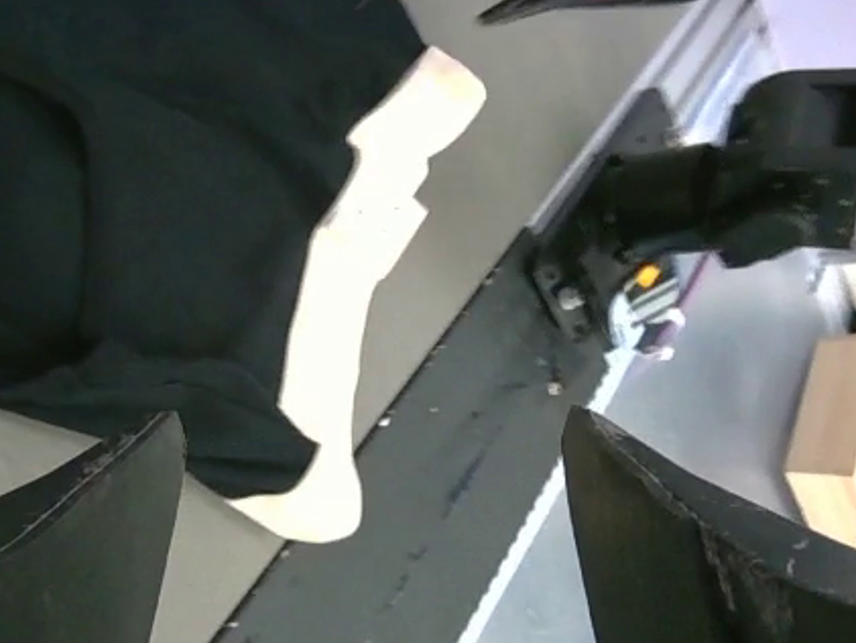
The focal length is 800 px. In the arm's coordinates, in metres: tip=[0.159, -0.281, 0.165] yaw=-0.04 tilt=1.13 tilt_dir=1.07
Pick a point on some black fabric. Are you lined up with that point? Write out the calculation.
Black fabric: pixel (43, 88)
Spot straight below the gripper: (57, 413)
Offset right in the picture ~ -0.010 m
Offset up in the picture ~ 0.104 m
Picture right, in the arm's axes = (cos(yaw), sin(yaw)) = (cos(-0.04), sin(-0.04)) = (0.999, -0.040)
Picture up, in the arm's axes = (-sin(yaw), cos(yaw)) = (0.040, 0.999)
Move = offset right * picture right + offset up * picture up = -0.010 * (0.999, -0.040) + 0.104 * (0.040, 0.999) = (-0.006, 0.104) m
New position = tip + move = (0.159, -0.281) + (-0.006, 0.104) = (0.153, -0.177) m
Distance to move = sqrt((-0.006)**2 + 0.104**2) = 0.104 m
Lined up (within 0.02 m)? 0.104 >= 0.02, so no
